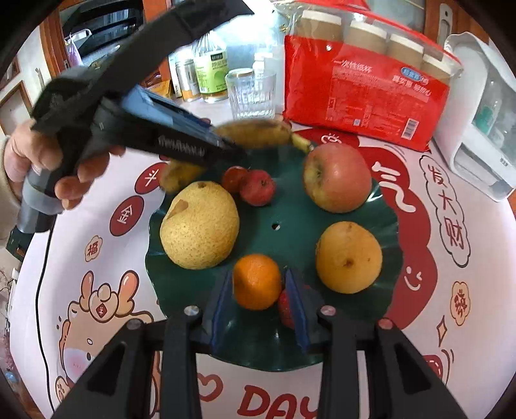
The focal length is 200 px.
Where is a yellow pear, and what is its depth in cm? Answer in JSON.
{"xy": [201, 221], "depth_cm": 13.2}
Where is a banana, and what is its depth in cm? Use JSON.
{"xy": [251, 134], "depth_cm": 17.6}
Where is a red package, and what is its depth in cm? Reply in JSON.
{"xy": [344, 86], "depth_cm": 21.0}
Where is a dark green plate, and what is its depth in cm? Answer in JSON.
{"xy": [255, 339], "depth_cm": 12.7}
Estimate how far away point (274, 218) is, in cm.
19.0
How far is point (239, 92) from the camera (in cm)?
25.8
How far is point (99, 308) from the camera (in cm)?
14.9
